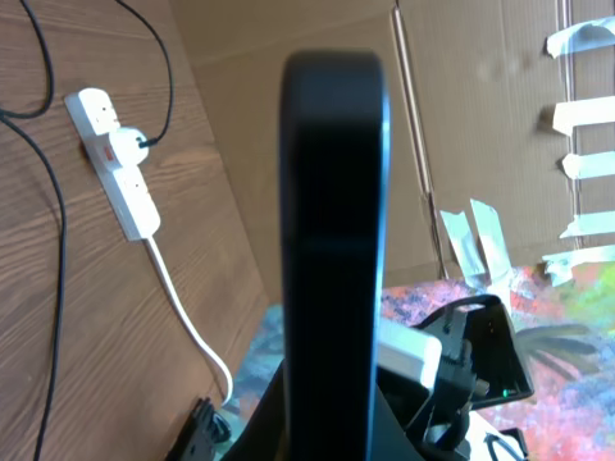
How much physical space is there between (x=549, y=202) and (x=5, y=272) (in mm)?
957

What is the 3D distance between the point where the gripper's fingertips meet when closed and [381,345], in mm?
75

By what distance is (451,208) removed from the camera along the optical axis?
3.036ft

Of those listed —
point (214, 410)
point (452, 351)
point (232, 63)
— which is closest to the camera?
point (452, 351)

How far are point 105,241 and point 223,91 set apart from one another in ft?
1.60

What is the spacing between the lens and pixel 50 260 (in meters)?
0.47

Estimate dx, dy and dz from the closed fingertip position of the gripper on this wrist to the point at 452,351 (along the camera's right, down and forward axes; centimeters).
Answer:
(5.8, 1.9, 8.1)

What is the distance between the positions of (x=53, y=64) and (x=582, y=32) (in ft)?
2.94

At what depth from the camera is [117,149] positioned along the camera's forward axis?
537 millimetres

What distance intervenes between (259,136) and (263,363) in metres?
0.56

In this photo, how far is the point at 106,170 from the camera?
56.3 centimetres

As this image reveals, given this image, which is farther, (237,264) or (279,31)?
(237,264)

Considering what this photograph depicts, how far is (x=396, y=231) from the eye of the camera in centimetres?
96.5

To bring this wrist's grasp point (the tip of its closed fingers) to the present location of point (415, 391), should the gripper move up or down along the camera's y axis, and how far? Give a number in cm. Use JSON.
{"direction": "down", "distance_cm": 3.0}

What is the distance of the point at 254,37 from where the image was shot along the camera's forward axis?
0.87 metres

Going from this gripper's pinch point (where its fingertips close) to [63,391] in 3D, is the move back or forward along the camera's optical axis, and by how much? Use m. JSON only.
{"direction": "forward", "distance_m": 0.361}

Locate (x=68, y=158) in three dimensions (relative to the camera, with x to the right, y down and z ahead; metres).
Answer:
(-0.292, -0.089, 0.527)

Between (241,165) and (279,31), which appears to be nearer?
(279,31)

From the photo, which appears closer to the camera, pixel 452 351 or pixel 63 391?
pixel 452 351

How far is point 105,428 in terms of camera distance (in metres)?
0.50

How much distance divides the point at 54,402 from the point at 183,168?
0.46 meters

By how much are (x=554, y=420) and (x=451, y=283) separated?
0.53 meters

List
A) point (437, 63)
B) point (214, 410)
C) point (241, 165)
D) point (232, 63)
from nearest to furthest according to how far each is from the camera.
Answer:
point (214, 410)
point (437, 63)
point (232, 63)
point (241, 165)

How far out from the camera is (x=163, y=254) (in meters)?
0.68

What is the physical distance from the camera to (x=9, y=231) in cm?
43.3

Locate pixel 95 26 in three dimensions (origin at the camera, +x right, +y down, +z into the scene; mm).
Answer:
(-310, -300, 626)

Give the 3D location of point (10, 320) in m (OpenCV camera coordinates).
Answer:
(-0.286, 0.087, 0.416)
